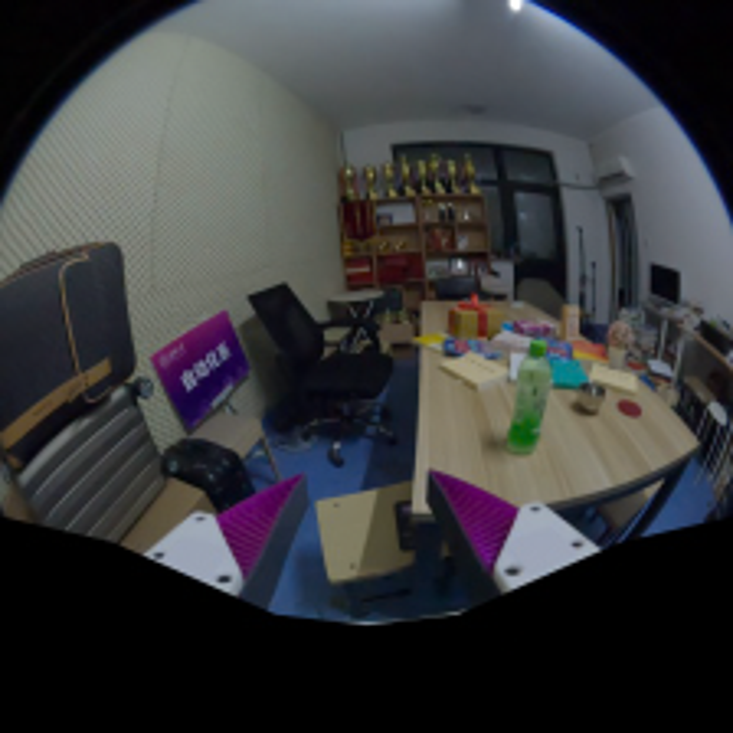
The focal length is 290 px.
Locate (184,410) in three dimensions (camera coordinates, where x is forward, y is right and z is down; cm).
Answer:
(111.0, -84.6, 21.1)

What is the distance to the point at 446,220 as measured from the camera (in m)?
3.032

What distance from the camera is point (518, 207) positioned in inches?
116.50

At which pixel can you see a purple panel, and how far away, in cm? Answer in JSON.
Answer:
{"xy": [201, 368], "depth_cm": 124.8}

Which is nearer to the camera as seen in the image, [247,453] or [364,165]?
[247,453]

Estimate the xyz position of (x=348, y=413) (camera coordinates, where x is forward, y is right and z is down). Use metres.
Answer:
(1.970, -0.138, 0.341)

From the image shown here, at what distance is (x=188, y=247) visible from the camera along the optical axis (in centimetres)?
111.6

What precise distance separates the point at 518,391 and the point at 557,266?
151.50 inches

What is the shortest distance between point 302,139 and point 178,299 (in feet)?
6.874

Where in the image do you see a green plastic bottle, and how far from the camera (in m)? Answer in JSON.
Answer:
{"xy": [528, 404], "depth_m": 0.437}

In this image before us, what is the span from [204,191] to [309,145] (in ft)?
5.507

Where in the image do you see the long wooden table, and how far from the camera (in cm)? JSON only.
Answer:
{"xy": [459, 443], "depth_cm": 53.5}

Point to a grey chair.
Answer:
[93,472]

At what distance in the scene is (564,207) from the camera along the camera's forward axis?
9.046 ft

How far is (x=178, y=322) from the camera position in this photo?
44.30 inches

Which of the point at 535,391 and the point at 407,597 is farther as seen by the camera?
the point at 407,597

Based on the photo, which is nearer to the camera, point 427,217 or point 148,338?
point 148,338

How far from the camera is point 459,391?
743 mm

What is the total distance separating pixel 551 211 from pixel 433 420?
12.859 ft

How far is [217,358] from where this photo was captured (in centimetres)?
137.0

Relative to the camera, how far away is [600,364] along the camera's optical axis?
753mm
